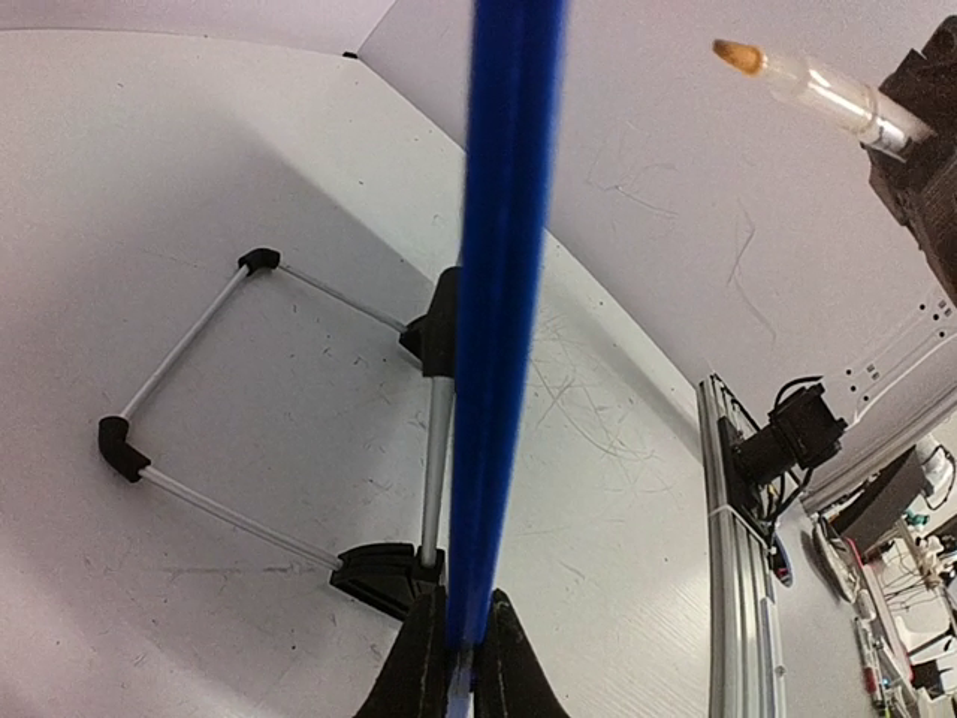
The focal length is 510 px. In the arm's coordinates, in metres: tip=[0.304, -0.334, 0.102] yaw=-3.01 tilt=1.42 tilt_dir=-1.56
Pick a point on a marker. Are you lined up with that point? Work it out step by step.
Marker: at (815, 93)
Going straight down, the gripper lands at: (289, 686)
Offset right in the image ≈ -0.021 m (measured in the arm's xy plane; from this camera angle, the point appears right of the landing spot)
Offset up in the image ≈ 0.019 m
Image right, in the arm's axes = (cos(yaw), sin(yaw)) = (cos(-3.01), sin(-3.01)) = (-0.991, -0.131)
Image up, in the arm's axes = (-sin(yaw), cos(yaw)) = (0.131, -0.991)
Move = offset right × image right + offset up × image up = -0.021 × (-0.991, -0.131) + 0.019 × (0.131, -0.991) = (0.023, -0.016) m
New position = tip + move = (0.304, -0.334) + (0.023, -0.016) = (0.327, -0.350) m
Length of the move = √(0.023² + (-0.016)²) = 0.028 m
Lined up (within 0.02 m)? 0.028 ≥ 0.02, so no
